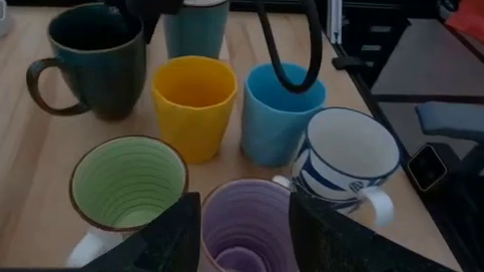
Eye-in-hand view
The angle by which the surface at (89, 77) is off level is 86 degrees.
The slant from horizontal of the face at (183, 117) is 84 degrees.
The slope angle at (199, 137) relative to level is 83 degrees.
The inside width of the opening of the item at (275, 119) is 8.2 centimeters.
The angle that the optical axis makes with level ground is 45 degrees.
